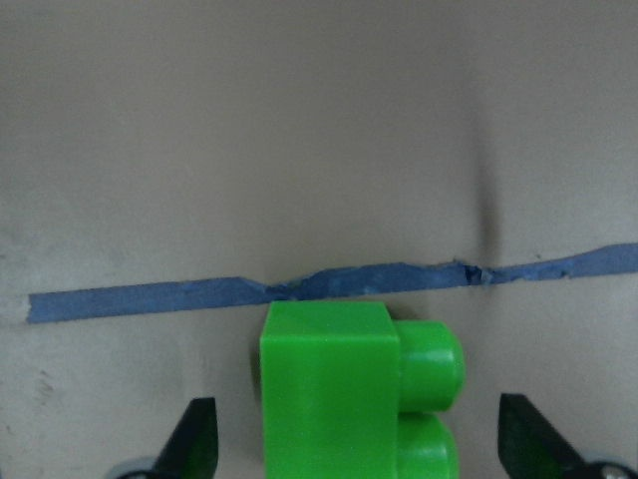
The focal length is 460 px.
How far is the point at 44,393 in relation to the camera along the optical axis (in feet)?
0.528

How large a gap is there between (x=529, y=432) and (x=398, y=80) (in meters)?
0.107

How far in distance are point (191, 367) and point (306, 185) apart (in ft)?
0.244

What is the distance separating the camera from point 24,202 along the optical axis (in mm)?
149

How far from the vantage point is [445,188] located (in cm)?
14.8

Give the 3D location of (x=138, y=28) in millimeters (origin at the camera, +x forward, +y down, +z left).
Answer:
(139, -63, 56)

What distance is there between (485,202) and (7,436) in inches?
7.33

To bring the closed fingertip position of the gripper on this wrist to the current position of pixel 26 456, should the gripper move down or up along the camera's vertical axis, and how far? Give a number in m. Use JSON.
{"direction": "down", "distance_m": 0.020}

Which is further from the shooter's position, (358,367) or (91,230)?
(91,230)

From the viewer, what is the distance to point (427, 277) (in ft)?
0.502

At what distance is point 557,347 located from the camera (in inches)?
6.20

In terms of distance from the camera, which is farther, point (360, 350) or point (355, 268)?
point (355, 268)

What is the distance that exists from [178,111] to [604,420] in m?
0.179

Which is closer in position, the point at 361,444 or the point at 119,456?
the point at 361,444

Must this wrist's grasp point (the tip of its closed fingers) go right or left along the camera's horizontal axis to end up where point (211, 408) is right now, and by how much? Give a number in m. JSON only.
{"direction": "left", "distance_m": 0.045}

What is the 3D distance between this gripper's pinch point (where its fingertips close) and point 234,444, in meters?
0.045

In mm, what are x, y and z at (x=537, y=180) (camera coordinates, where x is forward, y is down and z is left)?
(147, -18, -68)

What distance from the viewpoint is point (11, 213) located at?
0.149 m

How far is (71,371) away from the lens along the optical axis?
0.159 meters

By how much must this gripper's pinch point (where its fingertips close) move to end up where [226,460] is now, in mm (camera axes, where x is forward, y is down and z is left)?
(6, 20, 46)

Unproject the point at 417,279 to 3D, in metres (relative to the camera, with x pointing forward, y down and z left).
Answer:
(0.153, 0.014, -0.031)

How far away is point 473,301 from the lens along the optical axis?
15.4 centimetres

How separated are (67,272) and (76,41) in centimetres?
7.3

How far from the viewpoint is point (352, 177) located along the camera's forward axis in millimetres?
147
